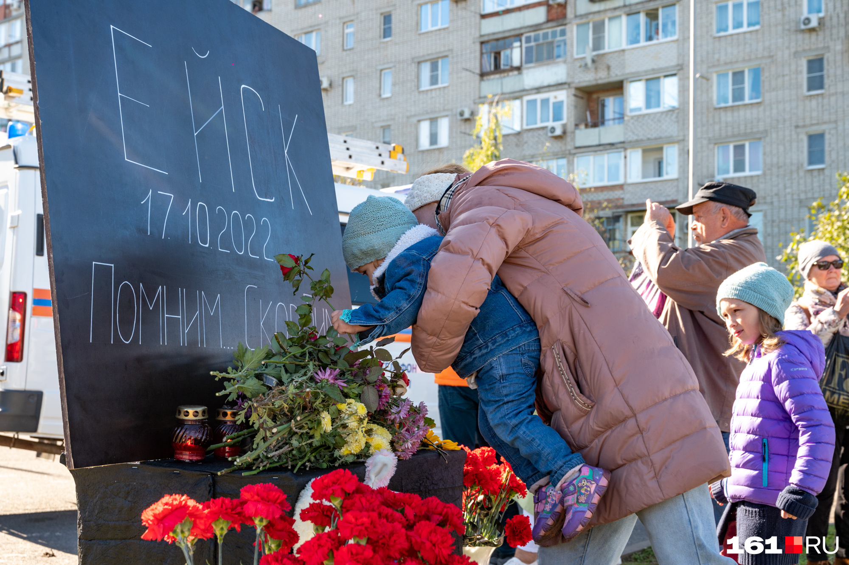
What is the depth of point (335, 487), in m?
1.563
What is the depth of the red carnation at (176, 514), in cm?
143.1
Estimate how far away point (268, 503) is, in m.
1.483
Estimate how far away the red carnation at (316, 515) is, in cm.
157.7
